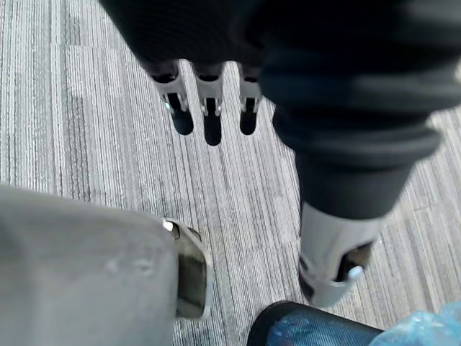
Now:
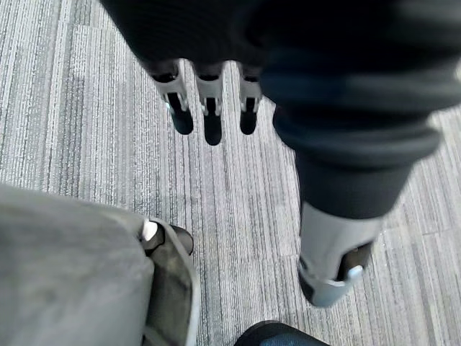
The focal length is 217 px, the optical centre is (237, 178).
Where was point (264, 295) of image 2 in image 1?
[270, 279]
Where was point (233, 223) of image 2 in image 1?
[236, 217]
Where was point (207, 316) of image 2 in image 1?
[220, 303]
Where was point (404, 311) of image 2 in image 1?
[401, 283]
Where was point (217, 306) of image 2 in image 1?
[228, 294]
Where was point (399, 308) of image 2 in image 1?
[396, 280]
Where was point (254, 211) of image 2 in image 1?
[254, 205]
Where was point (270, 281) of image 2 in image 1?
[274, 267]
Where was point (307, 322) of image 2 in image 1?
hidden
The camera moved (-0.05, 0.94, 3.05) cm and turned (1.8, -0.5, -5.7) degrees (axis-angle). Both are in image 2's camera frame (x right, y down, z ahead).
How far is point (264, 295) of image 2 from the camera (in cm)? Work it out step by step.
Same point in image 1: (270, 279)
Lens distortion: small
Without the rotation = (270, 279) rotated by (-1.8, 0.5, 5.7) degrees = (262, 290)
Disparity in y = 290 - 295 = -5 px, too small to triangulate
Depth by eye: about 41.1 cm
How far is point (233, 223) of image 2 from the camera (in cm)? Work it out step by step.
Same point in image 1: (236, 217)
Lens distortion: small
Without the rotation = (236, 217) rotated by (-1.8, 0.5, 5.7) degrees = (234, 224)
Disparity in x = 234 - 233 = 1 px, too small to triangulate
Depth by eye: about 41.9 cm
